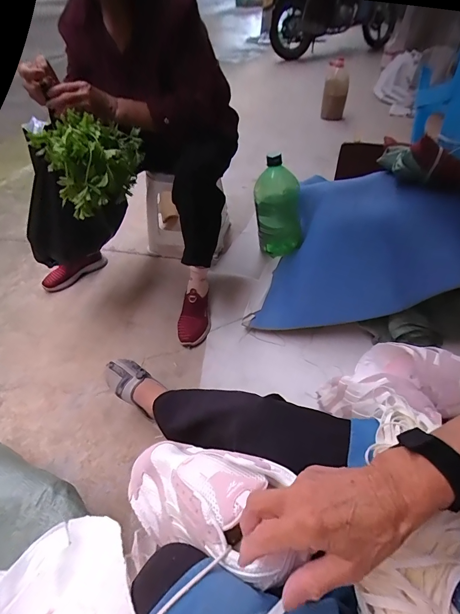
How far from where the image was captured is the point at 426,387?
0.701m

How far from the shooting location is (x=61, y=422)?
2.736ft

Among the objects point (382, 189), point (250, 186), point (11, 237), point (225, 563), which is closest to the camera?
point (225, 563)

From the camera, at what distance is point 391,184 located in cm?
109.1

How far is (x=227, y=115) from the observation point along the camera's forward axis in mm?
1057

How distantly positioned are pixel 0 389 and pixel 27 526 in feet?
1.707

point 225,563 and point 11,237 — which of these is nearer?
point 225,563

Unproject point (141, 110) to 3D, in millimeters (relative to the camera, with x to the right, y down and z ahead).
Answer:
(-222, -493, 859)

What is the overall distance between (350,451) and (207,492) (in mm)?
166

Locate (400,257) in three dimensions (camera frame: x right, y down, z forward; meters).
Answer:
(0.596, -0.172, 1.195)

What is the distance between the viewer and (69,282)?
1231mm

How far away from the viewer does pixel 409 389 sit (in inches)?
26.68

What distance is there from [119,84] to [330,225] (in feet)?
2.535

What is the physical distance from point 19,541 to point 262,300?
0.890 m

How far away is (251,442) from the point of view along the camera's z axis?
0.428 metres

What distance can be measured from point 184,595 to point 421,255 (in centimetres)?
118.1

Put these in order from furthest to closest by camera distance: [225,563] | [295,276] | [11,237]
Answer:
[11,237] > [295,276] > [225,563]

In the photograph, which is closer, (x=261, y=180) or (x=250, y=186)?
(x=261, y=180)

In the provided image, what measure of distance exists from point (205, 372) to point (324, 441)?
53.9cm

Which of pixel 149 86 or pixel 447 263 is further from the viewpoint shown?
pixel 447 263

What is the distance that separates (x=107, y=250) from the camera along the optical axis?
4.599 ft

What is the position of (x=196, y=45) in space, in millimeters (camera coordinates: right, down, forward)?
(-90, -709, 926)

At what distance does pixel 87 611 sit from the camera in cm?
33.5
